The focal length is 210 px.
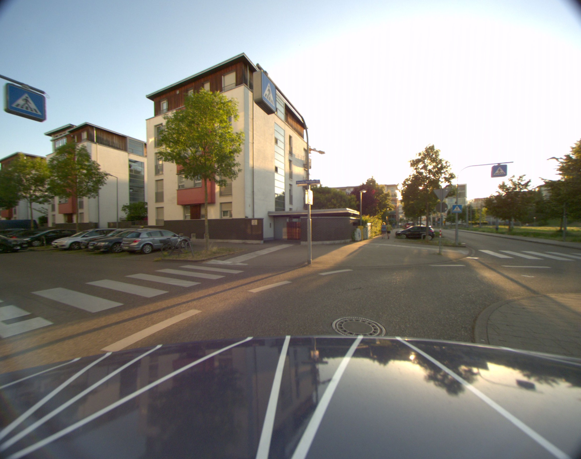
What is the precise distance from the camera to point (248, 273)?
8.18 m

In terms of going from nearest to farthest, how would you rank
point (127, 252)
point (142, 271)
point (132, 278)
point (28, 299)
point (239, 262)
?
point (28, 299) → point (132, 278) → point (142, 271) → point (239, 262) → point (127, 252)

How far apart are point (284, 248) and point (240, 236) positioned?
4639 millimetres

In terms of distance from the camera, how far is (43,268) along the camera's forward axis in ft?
30.9

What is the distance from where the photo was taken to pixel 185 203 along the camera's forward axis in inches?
742

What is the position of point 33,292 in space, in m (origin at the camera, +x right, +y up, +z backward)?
(-6.91, -1.69, -5.69)

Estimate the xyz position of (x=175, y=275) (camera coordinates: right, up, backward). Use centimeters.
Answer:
(-418, -168, -773)

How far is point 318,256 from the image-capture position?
11.9 meters

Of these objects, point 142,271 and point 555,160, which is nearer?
point 142,271

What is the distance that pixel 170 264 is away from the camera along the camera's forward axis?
10024 millimetres

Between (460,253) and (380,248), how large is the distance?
4.88 m

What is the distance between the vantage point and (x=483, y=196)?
3515 cm

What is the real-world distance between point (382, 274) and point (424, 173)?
1551 centimetres

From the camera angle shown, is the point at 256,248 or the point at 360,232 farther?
the point at 360,232

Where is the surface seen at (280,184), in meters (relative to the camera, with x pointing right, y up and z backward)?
(-1.14, 4.86, -23.29)

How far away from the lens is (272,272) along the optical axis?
8381 millimetres

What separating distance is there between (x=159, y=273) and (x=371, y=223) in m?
20.3

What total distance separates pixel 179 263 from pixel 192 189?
10569 mm

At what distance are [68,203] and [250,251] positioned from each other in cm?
3221

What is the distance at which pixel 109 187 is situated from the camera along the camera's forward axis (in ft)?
96.6

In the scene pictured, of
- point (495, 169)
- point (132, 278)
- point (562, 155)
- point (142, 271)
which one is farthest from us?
point (562, 155)

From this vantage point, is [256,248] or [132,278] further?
[256,248]

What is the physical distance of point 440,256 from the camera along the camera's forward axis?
1202 cm
